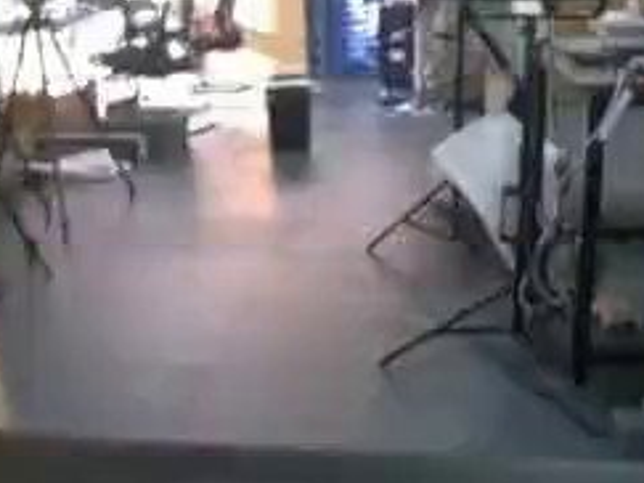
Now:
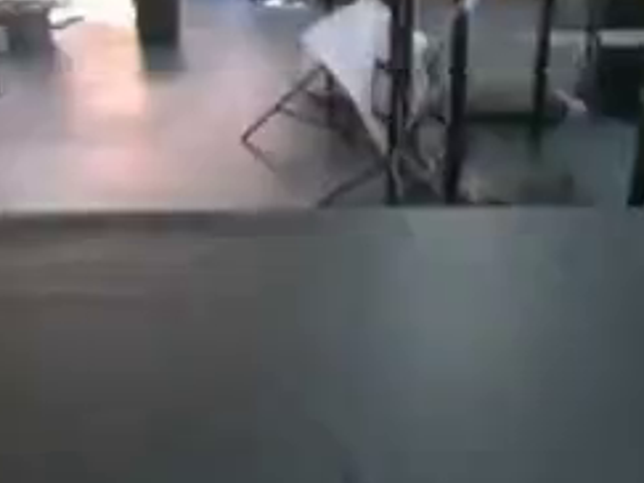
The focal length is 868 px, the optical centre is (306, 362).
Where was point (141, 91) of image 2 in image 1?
[271, 199]
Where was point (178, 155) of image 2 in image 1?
[304, 265]
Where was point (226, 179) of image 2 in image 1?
[351, 290]
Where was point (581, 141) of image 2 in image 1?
out of view
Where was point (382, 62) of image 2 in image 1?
[512, 186]
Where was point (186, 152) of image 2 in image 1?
[312, 262]
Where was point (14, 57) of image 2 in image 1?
[152, 164]
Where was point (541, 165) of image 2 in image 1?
out of view
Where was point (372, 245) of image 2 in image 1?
out of view
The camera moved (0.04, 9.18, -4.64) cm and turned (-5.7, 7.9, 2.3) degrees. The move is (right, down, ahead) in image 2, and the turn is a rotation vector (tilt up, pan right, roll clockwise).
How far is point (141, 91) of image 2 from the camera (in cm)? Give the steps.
Match in image 1: (271, 199)
Lens distortion: small
Without the rotation = (271, 199) rotated by (5.7, -7.9, -2.3) degrees = (139, 108)
Disparity in y = 108 - 91 = 17 px
Pixels from centre = 108 - 362 = -254 px
Depth = (focal length × move down - pixels from centre × move ahead) / disparity = (868 × 9.18 - (-254) × (-4.64)) / 17 = (7968.24 - 1178.56) / 17 = 6789.68 / 17 = 399.4 cm
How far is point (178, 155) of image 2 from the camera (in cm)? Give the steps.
Match in image 1: (304, 265)
Lens distortion: small
Without the rotation = (304, 265) rotated by (5.7, -7.9, -2.3) degrees = (177, 177)
Disparity in y = 177 - 155 = 22 px
Pixels from centre = 177 - 362 = -185 px
Depth = (focal length × move down - pixels from centre × move ahead) / disparity = (868 × 9.18 - (-185) × (-4.64)) / 22 = (7968.24 - 858.4) / 22 = 7109.84 / 22 = 323.2 cm
